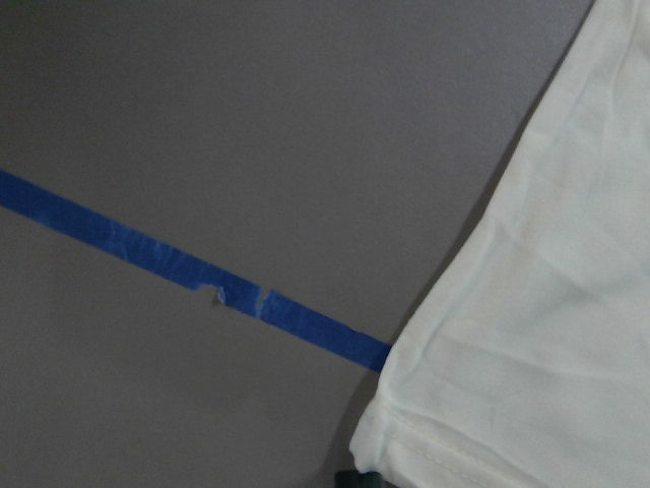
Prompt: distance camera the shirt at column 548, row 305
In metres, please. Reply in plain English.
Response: Seen from the camera, the shirt at column 548, row 305 lies at a depth of 0.16m.

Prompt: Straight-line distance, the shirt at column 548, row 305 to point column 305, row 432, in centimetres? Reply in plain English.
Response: A straight line from the shirt at column 548, row 305 to point column 305, row 432 would be 9cm long.

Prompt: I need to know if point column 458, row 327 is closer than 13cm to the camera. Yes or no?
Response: No.

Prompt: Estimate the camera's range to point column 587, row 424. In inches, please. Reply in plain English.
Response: From the viewpoint of this photo, point column 587, row 424 is 7in away.

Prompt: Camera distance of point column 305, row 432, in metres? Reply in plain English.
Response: The distance from the camera to point column 305, row 432 is 0.16m.

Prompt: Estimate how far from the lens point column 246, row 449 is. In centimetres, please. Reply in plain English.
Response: Point column 246, row 449 is at a depth of 16cm.

